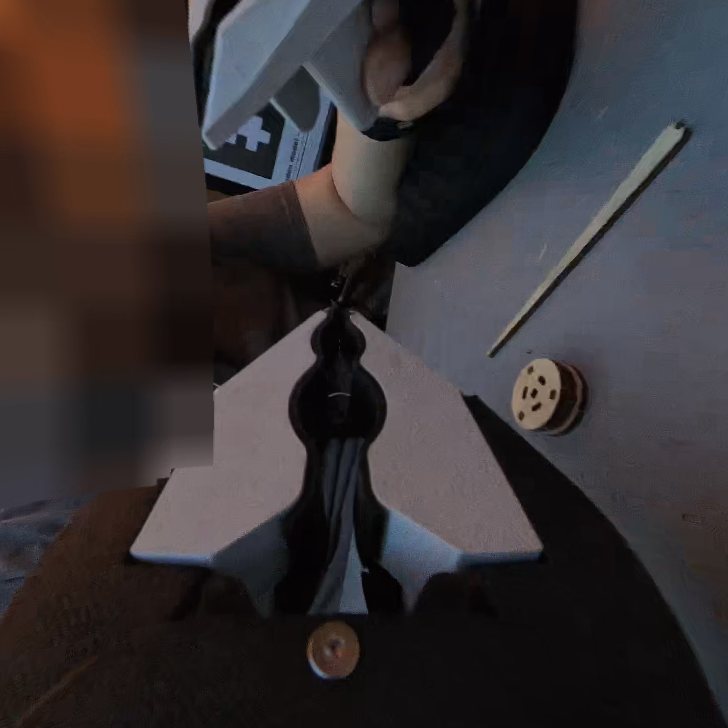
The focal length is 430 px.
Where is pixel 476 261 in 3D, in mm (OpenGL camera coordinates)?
(63, 59, -246)

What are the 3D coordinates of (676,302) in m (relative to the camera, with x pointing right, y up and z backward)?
(0.088, 0.018, -0.128)

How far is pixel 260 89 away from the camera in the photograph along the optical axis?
3.79 inches

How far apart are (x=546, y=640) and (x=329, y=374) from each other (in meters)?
0.367

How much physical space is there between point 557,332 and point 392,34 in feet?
0.386

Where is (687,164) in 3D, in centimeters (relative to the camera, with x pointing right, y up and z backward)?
(9.7, 6.1, -13.4)

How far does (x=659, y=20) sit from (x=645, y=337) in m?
0.121

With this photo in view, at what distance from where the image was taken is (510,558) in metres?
0.067

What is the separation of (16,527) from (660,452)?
0.397 m

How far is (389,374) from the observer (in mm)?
102

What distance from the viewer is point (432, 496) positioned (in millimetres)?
74

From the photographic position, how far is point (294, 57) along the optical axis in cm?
9.7

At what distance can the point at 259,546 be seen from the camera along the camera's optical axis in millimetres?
67

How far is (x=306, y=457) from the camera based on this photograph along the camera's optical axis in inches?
3.16

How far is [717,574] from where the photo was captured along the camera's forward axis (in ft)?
0.342

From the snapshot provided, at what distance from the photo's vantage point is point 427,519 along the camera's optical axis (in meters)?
0.071
